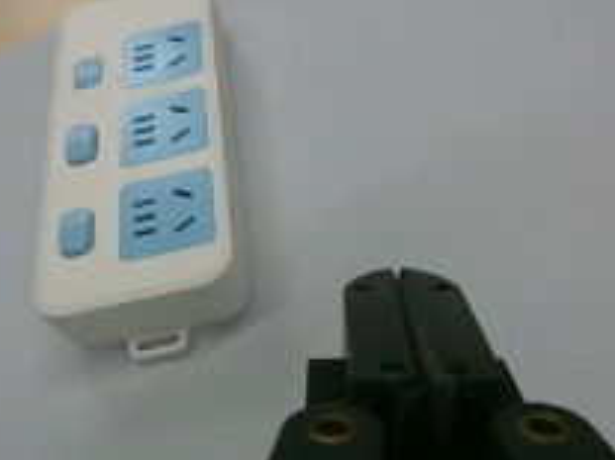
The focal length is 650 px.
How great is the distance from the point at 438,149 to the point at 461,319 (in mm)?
178

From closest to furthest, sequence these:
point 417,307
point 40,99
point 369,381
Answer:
point 369,381, point 417,307, point 40,99

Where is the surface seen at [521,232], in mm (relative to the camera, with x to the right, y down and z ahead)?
(80, 1, 236)

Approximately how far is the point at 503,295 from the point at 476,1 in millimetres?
159

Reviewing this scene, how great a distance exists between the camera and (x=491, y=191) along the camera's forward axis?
250mm

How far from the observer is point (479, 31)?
0.987 feet

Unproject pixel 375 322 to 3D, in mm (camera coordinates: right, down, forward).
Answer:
(10, 14, 96)

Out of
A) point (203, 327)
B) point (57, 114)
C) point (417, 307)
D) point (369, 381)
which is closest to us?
point (369, 381)

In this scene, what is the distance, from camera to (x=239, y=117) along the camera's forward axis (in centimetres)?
29.5

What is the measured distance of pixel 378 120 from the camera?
0.280m

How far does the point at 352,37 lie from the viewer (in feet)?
1.024

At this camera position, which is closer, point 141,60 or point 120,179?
point 120,179

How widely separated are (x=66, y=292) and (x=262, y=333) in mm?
68

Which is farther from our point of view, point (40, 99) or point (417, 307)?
point (40, 99)

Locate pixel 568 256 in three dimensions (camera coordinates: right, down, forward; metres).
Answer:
(0.095, 0.010, 0.228)

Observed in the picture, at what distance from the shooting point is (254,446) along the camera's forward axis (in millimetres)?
210

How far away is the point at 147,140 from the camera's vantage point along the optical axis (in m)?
0.252

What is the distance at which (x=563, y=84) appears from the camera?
0.274 meters

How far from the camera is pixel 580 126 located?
0.852 ft

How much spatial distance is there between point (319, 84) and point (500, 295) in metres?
0.131

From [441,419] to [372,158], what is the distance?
199 millimetres

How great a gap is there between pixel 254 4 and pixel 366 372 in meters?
0.291

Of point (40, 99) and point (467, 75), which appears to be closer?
point (467, 75)
